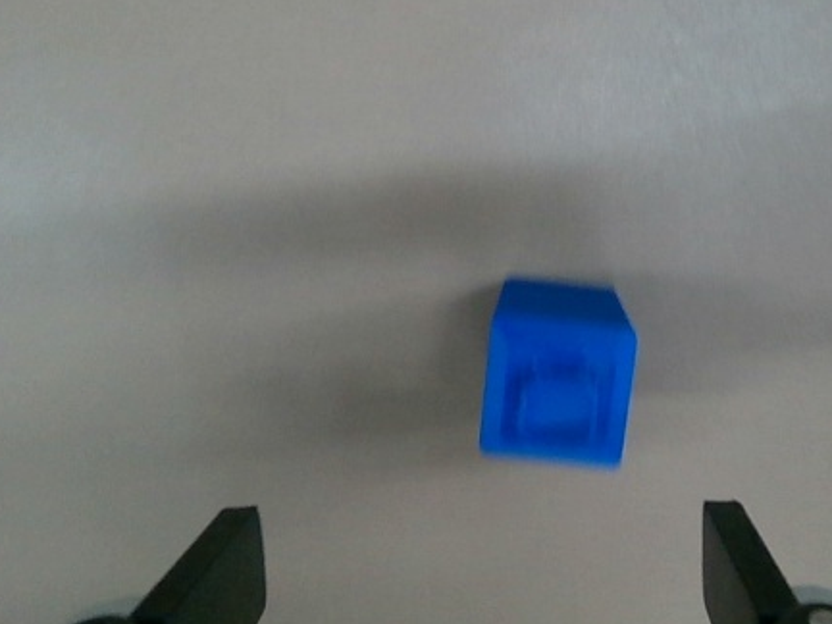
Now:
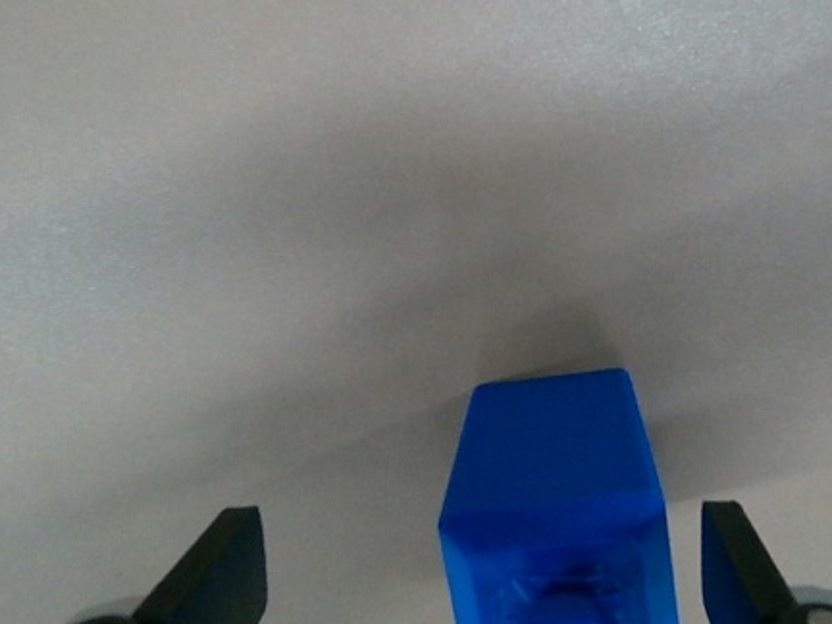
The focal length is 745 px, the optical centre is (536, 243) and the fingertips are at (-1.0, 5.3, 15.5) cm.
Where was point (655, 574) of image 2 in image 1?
[622, 382]
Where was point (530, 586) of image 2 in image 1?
[543, 366]
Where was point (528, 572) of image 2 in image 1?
[543, 360]
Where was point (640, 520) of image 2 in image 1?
[619, 343]
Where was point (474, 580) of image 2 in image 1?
[508, 357]
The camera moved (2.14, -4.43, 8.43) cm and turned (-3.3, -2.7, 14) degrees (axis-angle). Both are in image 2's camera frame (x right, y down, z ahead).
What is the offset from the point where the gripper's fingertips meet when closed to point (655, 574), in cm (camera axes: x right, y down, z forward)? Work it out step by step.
Same point in image 1: (622, 382)
Lens distortion: small
Corrected for the turn = (622, 382) rotated by (3.3, 2.7, -14) degrees = (683, 310)
Disparity in y = 310 - 574 = -264 px
Pixels from centre = 310 - 243 = 67 px
Depth = (focal length · move down - pixels from centre · move ahead) / disparity = (745 · (-4.43) - 67 · 8.43) / (-264) = (-3300.35 - 564.81) / (-264) = -3865.16 / (-264) = 14.6 cm
Right of the camera = (x - centre x) · depth / focal length = (655 - 536) · 14.6 / 745 = 2.3 cm
Down from the camera = (y - centre y) · depth / focal length = (574 - 243) · 14.6 / 745 = 6.5 cm
Offset = (right, down, depth) - fingertips = (2.3, 6.5, 14.6) - (-1.0, 5.3, 15.5) = (3.3, 1.2, -0.9) cm
If I closed now, would that point be between the fingertips? maybe
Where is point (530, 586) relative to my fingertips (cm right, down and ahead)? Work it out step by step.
Same point in image 1: (543, 366)
Lens distortion: small
Corrected for the turn = (543, 366) rotated by (3.3, 2.7, -14) degrees = (602, 313)
Disparity in y = 313 - 586 = -273 px
Pixels from centre = 313 - 243 = 70 px
Depth = (focal length · move down - pixels from centre · move ahead) / disparity = (745 · (-4.43) - 70 · 8.43) / (-273) = (-3300.35 - 590.1) / (-273) = -3890.45 / (-273) = 14.3 cm
Right of the camera = (x - centre x) · depth / focal length = (530 - 536) · 14.3 / 745 = -0.1 cm
Down from the camera = (y - centre y) · depth / focal length = (586 - 243) · 14.3 / 745 = 6.6 cm
Offset = (right, down, depth) - fingertips = (-0.1, 6.6, 14.3) - (-1.0, 5.3, 15.5) = (0.9, 1.3, -1.2) cm
If I closed now, would that point be between the fingertips? maybe
